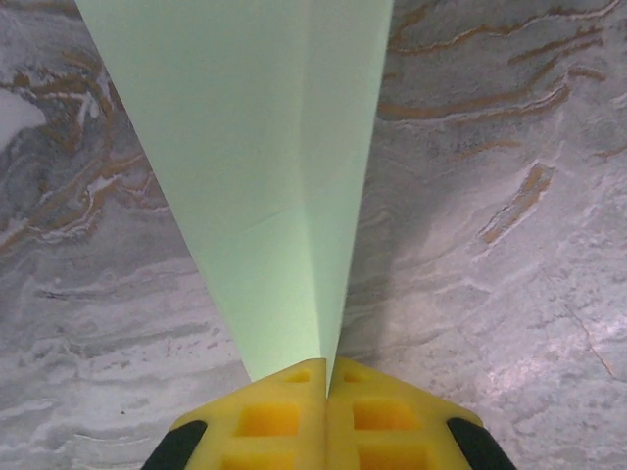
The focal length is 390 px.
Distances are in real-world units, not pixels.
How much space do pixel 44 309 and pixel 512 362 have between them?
0.442 feet

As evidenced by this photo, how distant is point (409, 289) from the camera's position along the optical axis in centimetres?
10.1

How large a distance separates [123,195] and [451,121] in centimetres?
9.3

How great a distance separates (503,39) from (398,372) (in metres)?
0.09

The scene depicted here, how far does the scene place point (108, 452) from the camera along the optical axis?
0.373 feet

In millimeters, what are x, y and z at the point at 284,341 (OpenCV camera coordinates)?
(-9, 29, 104)

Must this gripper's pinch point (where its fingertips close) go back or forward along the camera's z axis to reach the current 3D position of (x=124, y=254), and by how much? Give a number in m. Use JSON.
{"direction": "forward", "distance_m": 0.019}

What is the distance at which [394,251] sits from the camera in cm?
10.1

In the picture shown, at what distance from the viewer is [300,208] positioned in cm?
10.3

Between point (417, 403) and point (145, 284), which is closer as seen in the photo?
point (417, 403)

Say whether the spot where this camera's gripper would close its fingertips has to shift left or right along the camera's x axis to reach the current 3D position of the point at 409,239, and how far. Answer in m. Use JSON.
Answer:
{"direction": "right", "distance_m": 0.023}

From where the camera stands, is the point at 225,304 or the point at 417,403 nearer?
the point at 417,403

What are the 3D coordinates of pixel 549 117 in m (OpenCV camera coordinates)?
(0.058, -0.030, 0.096)

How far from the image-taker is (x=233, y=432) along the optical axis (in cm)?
6.1

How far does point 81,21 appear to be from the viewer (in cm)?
11.2

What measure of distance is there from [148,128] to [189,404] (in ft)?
0.26

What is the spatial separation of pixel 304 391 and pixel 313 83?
0.08m

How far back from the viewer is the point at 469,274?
9.9cm

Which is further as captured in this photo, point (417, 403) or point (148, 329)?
point (148, 329)

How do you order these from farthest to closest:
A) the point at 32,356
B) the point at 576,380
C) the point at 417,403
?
the point at 32,356 → the point at 576,380 → the point at 417,403

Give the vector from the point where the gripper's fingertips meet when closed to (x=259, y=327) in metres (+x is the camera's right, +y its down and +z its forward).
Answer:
(-0.018, -0.010, 0.013)

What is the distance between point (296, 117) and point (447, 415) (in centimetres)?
7.8

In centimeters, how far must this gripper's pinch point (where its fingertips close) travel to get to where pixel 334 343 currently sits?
1.2

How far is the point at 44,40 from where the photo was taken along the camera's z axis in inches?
4.47

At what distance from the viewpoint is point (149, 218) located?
110mm

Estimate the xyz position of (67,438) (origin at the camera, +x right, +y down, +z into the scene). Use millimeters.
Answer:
(-76, 62, 115)

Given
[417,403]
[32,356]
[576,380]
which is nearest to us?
[417,403]
